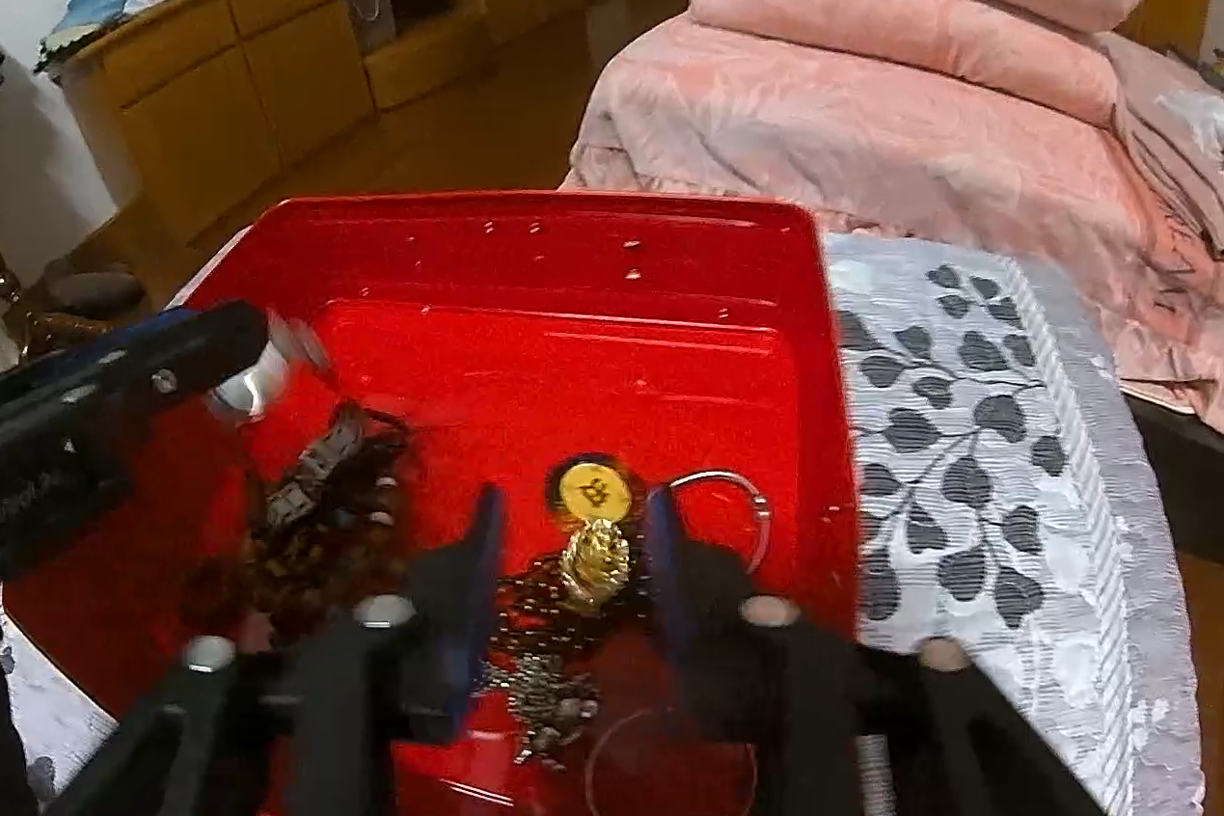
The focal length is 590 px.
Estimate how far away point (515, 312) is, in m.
0.28
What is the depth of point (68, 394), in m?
0.07
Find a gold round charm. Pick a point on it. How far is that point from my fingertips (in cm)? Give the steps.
Where the fingertips would meet: at (582, 521), depth ≈ 12.9 cm
Gold round charm: at (593, 493), depth ≈ 19.7 cm
Ahead = object depth - fingertip depth = 19.7 - 12.9 = 6.8 cm
Right of the fingertips ≈ 0.4 cm
Down from the fingertips ≈ 0.9 cm
Straight-line distance = sqrt(ahead^2 + right^2 + down^2) = sqrt(6.8^2 + 0.4^2 + 0.9^2) = 6.9 cm
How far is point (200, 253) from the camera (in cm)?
131.3
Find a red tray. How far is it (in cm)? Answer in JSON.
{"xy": [658, 332], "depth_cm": 26.0}
